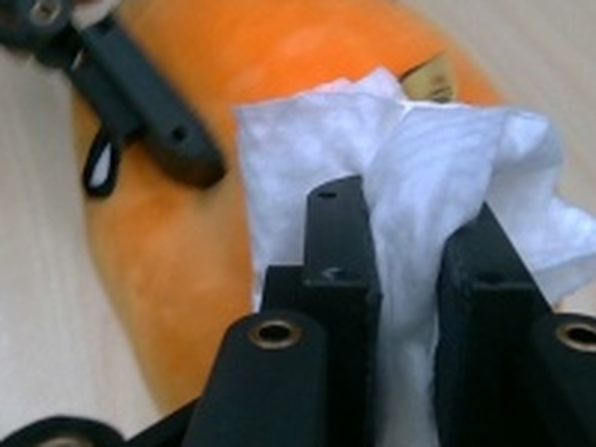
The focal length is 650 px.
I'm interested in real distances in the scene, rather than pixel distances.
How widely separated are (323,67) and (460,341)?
0.201 feet

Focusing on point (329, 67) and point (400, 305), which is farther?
point (329, 67)

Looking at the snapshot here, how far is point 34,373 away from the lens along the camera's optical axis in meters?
0.227

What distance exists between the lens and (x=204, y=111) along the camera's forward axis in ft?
0.403

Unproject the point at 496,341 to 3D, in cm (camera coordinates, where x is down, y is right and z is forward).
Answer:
(1.3, 2.3, 7.4)

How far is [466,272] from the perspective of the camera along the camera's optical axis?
75mm

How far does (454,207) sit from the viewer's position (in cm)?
8.7

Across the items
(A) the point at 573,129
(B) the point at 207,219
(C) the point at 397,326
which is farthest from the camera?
(A) the point at 573,129

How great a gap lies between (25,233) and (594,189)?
0.245 m

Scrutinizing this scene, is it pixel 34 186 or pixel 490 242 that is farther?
pixel 34 186

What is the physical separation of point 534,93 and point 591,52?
55 millimetres

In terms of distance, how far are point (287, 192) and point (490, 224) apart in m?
0.030

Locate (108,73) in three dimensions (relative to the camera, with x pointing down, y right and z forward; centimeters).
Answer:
(-2.7, -3.4, 11.8)

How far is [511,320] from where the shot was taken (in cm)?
7.3

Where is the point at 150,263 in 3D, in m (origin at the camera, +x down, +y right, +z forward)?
(0.007, -0.026, 0.118)

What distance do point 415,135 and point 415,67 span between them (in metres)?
0.037

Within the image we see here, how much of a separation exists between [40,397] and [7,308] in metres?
0.037

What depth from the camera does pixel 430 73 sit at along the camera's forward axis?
12.5 centimetres

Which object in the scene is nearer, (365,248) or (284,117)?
(365,248)

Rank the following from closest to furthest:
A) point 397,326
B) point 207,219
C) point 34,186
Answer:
point 397,326
point 207,219
point 34,186

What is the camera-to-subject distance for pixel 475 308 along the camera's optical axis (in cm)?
7.3

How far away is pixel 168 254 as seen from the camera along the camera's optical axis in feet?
0.382

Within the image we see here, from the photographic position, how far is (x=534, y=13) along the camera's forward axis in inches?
14.20
